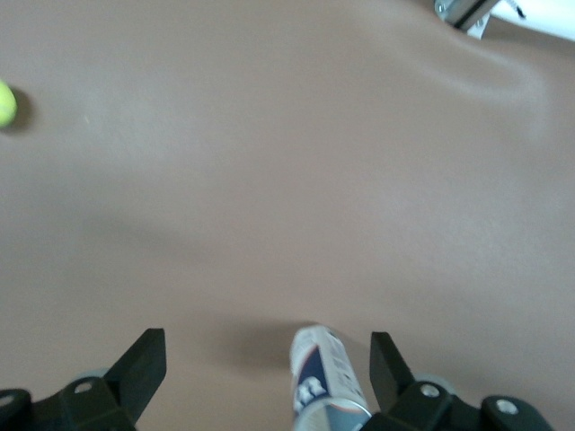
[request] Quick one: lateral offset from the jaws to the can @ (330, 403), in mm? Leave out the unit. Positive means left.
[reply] -49
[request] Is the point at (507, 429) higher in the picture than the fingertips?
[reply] no
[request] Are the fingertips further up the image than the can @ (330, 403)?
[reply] yes
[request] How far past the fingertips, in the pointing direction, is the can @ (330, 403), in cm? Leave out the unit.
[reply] 16.0
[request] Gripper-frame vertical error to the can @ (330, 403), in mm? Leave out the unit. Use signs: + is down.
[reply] 130
